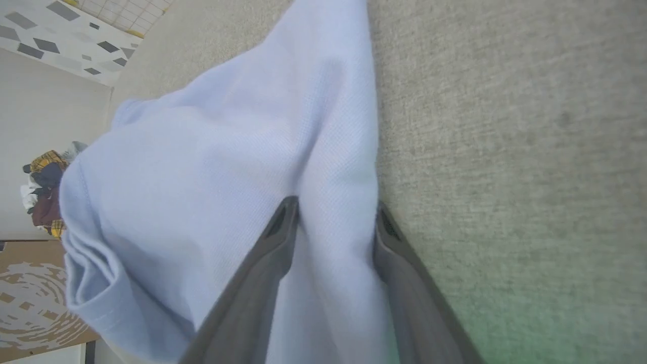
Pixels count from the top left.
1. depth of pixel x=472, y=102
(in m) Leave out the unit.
0.08
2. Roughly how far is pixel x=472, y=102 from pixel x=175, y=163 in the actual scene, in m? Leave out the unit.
0.16
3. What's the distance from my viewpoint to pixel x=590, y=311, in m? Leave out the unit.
0.06
